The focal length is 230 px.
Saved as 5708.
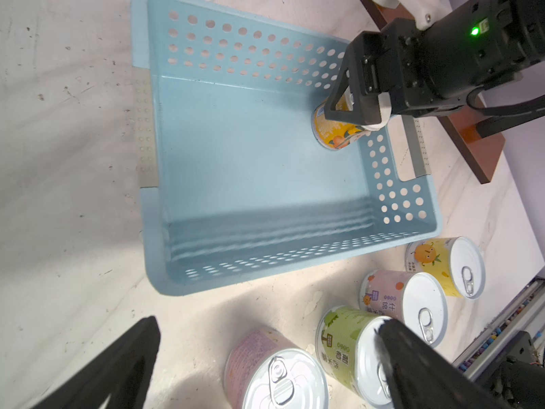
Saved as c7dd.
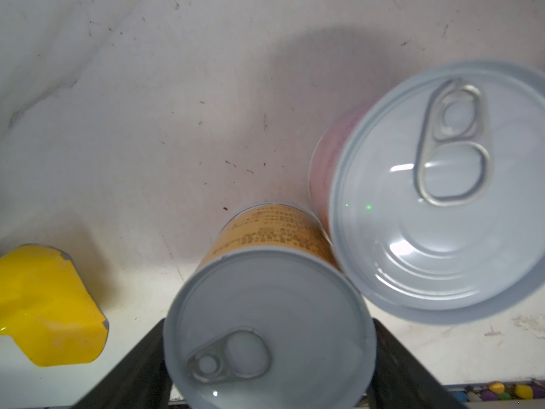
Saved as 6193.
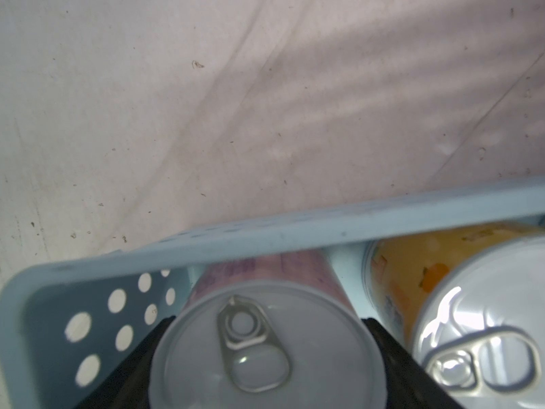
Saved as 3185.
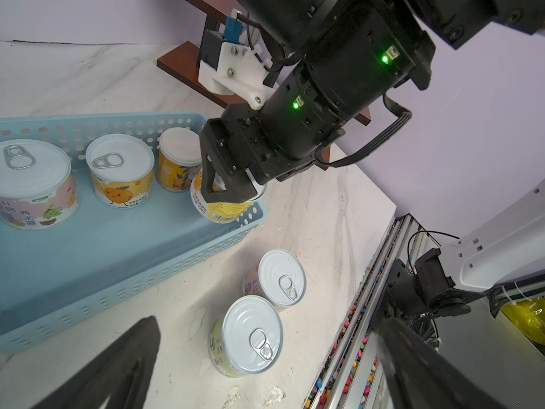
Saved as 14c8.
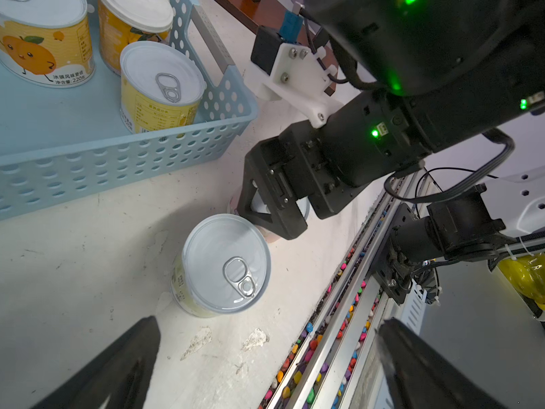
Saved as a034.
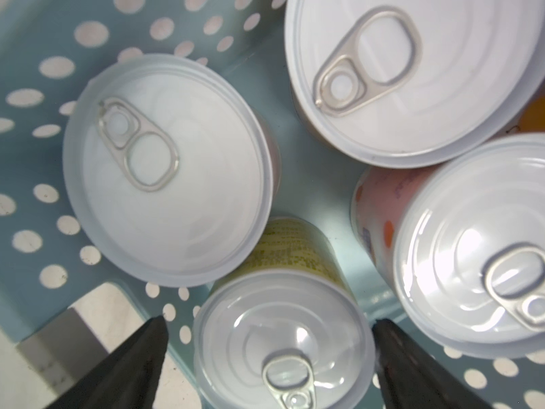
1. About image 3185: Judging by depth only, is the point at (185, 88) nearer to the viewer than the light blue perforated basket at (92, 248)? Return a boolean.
false
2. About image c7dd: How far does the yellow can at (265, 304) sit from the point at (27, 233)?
164 mm
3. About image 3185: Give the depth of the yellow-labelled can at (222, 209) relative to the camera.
263 mm
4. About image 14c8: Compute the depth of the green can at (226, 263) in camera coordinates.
185 mm
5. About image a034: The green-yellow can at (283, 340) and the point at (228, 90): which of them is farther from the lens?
the green-yellow can at (283, 340)
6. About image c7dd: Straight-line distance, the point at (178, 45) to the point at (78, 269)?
141 mm
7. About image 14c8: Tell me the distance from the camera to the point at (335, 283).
323 mm
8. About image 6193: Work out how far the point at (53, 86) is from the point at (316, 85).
163 mm
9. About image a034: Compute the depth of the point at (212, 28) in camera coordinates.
87 mm
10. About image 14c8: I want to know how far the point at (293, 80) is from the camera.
189 mm
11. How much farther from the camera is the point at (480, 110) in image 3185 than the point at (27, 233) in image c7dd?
373 mm
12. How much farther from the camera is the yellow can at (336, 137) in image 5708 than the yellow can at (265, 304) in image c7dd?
213 mm
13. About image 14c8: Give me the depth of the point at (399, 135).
132 mm
